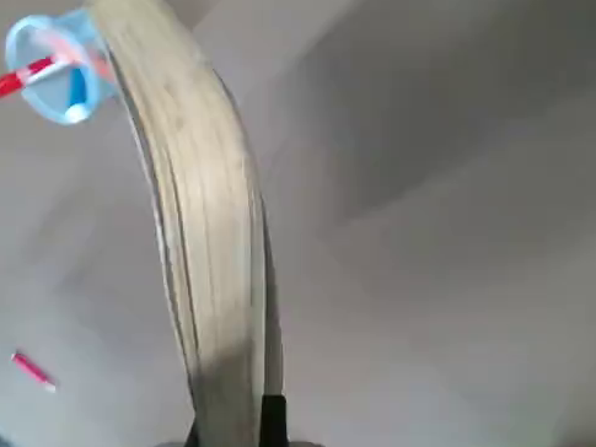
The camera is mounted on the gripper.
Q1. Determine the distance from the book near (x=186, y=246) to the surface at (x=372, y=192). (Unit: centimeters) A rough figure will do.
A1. Roughly 39 centimeters

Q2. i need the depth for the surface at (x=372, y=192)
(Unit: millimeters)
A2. Roughly 479 millimeters

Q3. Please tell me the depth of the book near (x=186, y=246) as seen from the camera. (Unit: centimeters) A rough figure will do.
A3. Roughly 11 centimeters

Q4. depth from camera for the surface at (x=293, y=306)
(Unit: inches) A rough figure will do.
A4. Roughly 24 inches

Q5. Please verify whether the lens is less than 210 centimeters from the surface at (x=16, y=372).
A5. Yes

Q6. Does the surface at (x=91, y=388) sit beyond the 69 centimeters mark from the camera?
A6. Yes

